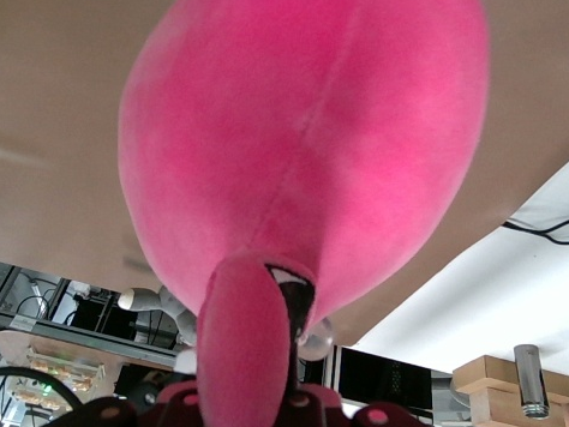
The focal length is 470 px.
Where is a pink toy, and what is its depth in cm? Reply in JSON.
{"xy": [303, 103], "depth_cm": 16.0}
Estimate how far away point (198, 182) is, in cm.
15.8
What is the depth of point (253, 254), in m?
0.140
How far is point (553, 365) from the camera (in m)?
1.441
